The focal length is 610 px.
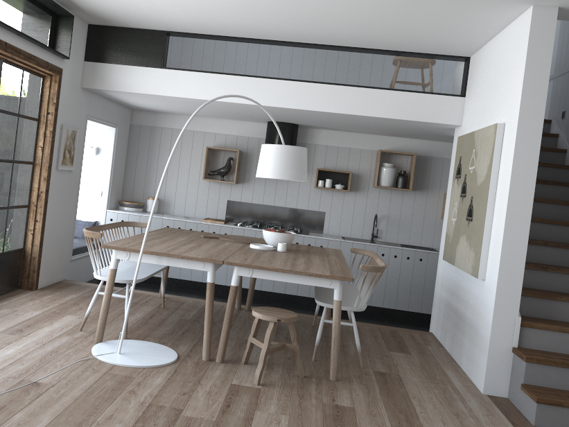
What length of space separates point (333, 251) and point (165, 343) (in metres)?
2.06

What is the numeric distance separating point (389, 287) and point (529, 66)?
12.5 ft

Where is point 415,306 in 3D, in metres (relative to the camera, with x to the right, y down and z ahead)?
(1.61, 1.14, 7.76)

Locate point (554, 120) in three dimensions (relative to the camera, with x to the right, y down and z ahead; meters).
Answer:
(3.04, -1.06, 7.18)

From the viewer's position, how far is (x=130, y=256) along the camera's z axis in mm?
4547

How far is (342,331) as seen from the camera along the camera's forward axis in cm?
606

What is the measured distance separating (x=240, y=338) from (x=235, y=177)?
3214 mm

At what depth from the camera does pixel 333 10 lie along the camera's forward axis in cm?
511

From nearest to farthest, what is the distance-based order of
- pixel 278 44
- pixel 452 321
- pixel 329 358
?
pixel 329 358 → pixel 452 321 → pixel 278 44

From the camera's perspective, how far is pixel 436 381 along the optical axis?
4.82m

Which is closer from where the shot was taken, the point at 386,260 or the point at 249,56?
the point at 249,56

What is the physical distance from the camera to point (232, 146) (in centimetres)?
835

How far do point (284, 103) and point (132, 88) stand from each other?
1.66m

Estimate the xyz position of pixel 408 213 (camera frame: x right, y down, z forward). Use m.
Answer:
(1.63, -0.01, 8.28)

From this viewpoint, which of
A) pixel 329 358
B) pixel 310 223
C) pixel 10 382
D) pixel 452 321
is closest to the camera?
pixel 10 382

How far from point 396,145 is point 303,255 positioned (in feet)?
11.0

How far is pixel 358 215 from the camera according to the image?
327 inches

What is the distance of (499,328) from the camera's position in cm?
464

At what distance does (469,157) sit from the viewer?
5621 mm

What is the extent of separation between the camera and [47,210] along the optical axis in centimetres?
606

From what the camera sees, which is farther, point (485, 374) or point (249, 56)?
point (249, 56)

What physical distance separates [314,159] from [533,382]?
4.53 m

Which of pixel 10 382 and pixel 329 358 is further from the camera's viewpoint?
pixel 329 358
